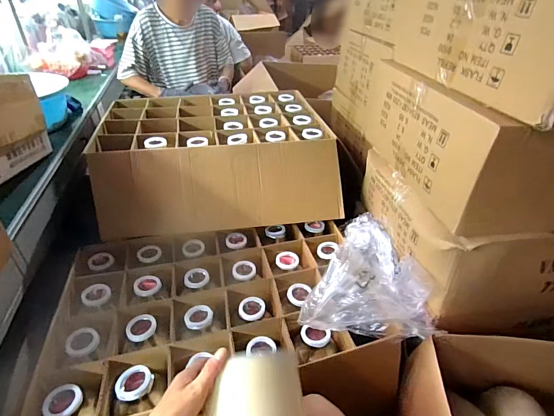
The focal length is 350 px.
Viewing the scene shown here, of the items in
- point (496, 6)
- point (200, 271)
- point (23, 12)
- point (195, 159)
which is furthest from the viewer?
point (23, 12)

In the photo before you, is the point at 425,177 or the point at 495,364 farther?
the point at 495,364

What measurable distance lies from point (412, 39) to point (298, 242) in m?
0.550

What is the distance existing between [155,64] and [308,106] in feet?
2.214

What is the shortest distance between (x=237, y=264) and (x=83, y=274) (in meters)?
0.342

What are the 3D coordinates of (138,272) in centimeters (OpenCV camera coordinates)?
(-31.2, 14.5, 78.4)

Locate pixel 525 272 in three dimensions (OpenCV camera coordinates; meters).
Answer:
(0.495, 0.128, 0.693)

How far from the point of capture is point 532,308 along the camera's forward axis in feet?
2.600

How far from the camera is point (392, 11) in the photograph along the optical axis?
90.9 centimetres

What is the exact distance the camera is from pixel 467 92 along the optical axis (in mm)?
612

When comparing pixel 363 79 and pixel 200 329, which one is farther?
pixel 363 79

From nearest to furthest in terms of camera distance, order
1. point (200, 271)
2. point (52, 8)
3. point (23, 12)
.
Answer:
1. point (200, 271)
2. point (23, 12)
3. point (52, 8)

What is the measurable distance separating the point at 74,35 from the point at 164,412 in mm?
1756

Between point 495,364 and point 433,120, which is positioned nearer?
point 433,120

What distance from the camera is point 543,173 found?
0.604 meters

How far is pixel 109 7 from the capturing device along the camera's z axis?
2367 mm

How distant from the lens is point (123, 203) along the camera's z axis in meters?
0.857

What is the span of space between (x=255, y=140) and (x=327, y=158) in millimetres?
207

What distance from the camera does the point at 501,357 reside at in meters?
1.016

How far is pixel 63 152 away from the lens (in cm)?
96.6

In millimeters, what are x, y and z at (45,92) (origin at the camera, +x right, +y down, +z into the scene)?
(-659, -330, 992)

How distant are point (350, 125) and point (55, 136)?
927 millimetres

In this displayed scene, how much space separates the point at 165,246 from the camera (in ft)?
2.830
